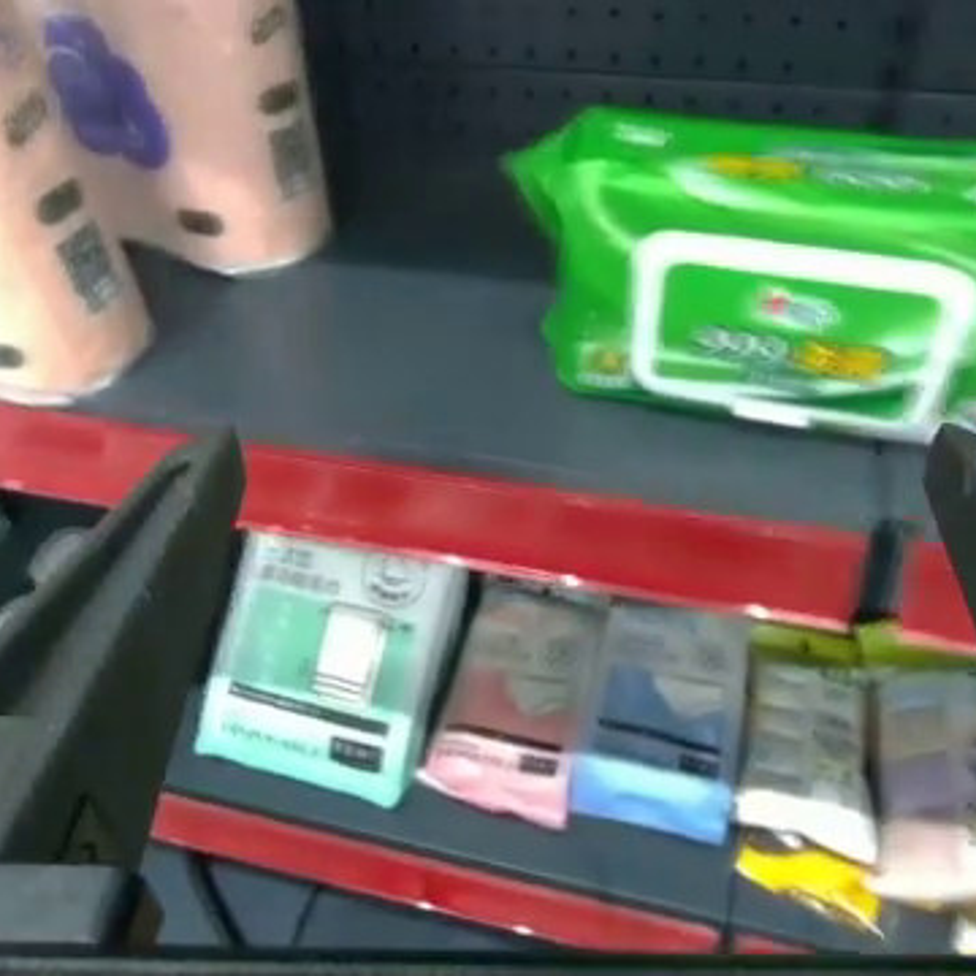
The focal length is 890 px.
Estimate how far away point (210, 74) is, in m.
0.401
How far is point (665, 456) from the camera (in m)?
0.357
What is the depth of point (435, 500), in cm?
36.2
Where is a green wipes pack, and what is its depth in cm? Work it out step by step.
Location: (828, 280)
Edge pixels: (820, 425), (842, 133)
Apparent size = sqrt((842 - 820)^2 + (425 - 133)^2) = 293 px
Actual size ≈ 10.8 cm
Depth = focal length * actual size / apparent size = 890 * 10.8 / 293 = 32.8 cm
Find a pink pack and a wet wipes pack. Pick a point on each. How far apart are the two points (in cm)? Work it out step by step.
Pink pack: at (497, 763), depth ≈ 66.6 cm
Wet wipes pack: at (660, 741), depth ≈ 66.0 cm
Difference in the image plane ≈ 12.2 cm
Depth difference = 66.6 - 66.0 = 0.6 cm
Total distance = sqrt(difference in the image plane^2 + depth difference^2) = sqrt(12.2^2 + 0.6^2) = 12.2 cm
